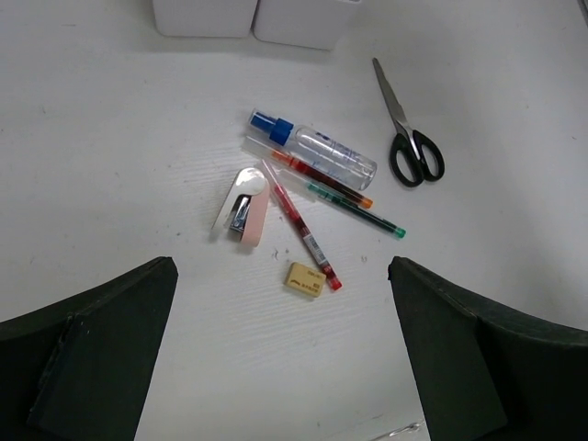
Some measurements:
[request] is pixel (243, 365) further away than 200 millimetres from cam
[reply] Yes
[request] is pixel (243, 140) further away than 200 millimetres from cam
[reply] Yes
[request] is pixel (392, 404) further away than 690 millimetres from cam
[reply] No
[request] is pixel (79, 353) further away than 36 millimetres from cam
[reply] Yes
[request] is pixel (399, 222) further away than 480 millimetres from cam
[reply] No
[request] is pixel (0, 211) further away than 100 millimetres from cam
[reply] Yes
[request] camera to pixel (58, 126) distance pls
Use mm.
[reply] The camera is 302 millimetres from pixel (58, 126).
